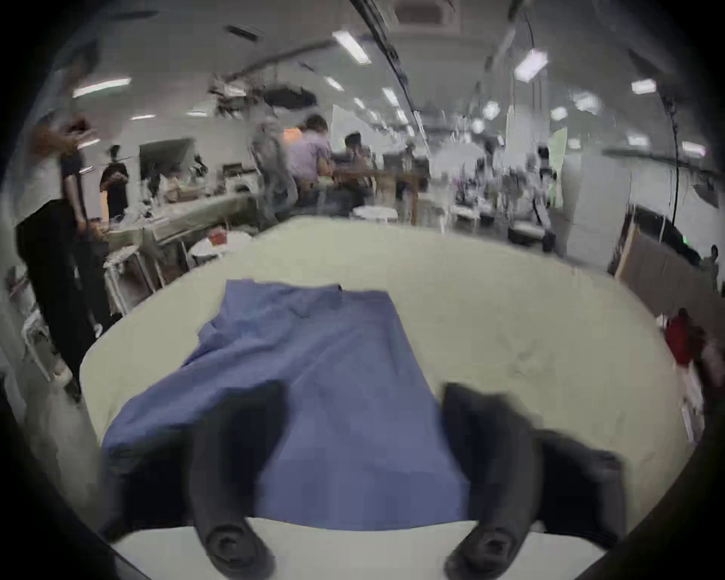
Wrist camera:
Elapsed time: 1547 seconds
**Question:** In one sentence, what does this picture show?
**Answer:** Two dark gripper arms reach over a blue garment lying on a pale table in a busy, brightly lit room.

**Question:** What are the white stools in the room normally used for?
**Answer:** They are normally used for sitting on.

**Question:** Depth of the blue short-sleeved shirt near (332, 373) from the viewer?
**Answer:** 27.4 centimetres

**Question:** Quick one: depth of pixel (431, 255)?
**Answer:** 63.6 centimetres

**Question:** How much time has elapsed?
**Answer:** 1547 seconds

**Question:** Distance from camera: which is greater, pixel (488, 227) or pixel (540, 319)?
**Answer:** pixel (488, 227)

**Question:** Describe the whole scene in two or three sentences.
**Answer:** A wide, fisheye-style view looks across a pale table with a blue piece of clothing on it and a pair of dark grippers in the foreground. Behind it is a large room with people, tables, stools and various equipment. Rows of bright lights run along the ceiling.

